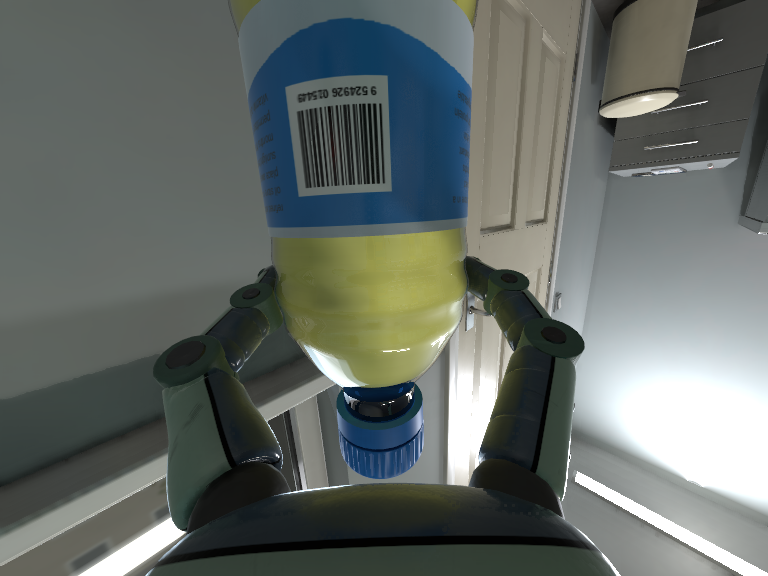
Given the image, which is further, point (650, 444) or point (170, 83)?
point (650, 444)

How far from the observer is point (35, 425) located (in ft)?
0.789

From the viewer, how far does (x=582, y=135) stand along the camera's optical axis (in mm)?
1256

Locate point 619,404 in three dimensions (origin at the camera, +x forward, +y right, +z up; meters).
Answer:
(2.062, 1.790, -0.886)

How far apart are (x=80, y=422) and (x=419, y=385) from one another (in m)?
0.557

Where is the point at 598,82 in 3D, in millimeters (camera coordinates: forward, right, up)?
(1294, 1024, 981)

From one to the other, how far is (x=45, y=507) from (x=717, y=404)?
2827 mm

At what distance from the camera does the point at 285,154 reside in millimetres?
56

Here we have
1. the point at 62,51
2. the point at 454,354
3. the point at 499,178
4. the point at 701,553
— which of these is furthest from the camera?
the point at 701,553

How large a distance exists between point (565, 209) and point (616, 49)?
63.1 centimetres

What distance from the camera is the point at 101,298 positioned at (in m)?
0.256

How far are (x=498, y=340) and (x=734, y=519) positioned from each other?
230.1 centimetres

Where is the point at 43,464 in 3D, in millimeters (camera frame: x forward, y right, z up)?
(248, -311, -161)

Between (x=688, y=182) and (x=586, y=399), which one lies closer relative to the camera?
(x=688, y=182)

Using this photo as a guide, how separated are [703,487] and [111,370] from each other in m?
3.139

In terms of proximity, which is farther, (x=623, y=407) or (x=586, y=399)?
(x=586, y=399)

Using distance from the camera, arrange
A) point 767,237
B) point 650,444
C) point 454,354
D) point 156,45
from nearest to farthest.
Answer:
1. point 156,45
2. point 454,354
3. point 767,237
4. point 650,444

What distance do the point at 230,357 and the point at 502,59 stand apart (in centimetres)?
92.1

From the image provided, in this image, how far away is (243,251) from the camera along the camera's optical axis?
0.335 metres

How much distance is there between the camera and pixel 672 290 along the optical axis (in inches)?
67.79

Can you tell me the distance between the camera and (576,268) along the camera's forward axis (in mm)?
1623

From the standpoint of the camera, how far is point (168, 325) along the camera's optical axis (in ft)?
0.968

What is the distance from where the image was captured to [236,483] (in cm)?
3.8
